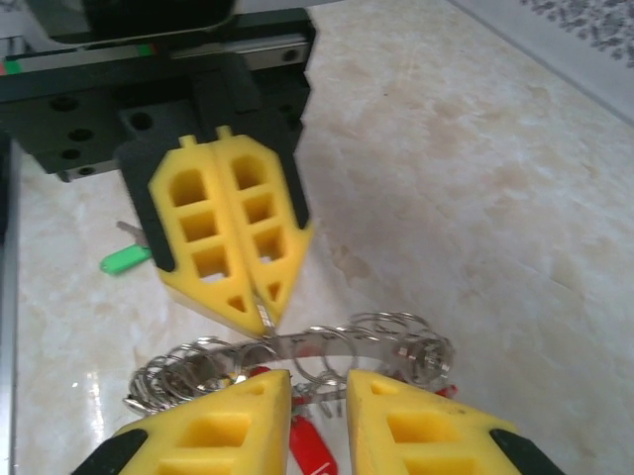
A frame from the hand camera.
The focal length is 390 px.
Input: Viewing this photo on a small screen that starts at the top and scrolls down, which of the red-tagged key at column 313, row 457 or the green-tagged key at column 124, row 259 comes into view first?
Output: the green-tagged key
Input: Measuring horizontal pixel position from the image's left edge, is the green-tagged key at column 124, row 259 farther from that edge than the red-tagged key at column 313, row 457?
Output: no
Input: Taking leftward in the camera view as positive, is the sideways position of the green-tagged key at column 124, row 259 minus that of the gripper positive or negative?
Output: positive
